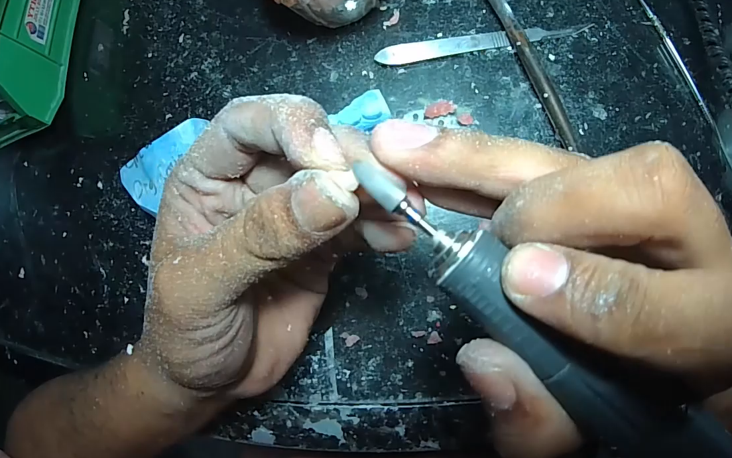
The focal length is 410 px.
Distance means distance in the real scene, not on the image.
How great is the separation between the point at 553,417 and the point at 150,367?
151 mm

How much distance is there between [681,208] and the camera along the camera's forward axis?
60 mm

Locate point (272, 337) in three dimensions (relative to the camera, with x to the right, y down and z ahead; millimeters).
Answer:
(-38, 44, 160)

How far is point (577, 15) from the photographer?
208 mm

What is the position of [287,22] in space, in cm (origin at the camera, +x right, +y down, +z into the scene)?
(-5.0, -12.8, 23.0)

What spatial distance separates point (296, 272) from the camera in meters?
0.160

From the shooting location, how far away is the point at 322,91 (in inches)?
8.96

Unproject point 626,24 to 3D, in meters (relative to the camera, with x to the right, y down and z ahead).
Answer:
(0.174, -0.131, 0.205)

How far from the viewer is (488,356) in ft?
0.270

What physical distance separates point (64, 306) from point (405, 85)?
29.4 centimetres

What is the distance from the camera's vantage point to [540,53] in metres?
0.210

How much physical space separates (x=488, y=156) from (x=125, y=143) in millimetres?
250

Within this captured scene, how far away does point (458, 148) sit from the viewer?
91 mm

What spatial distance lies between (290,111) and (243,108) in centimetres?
2.0

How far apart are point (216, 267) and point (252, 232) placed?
1.6cm

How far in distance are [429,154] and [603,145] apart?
0.570 ft

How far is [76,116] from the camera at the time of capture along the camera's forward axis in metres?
0.249

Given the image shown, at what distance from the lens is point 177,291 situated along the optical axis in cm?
11.2
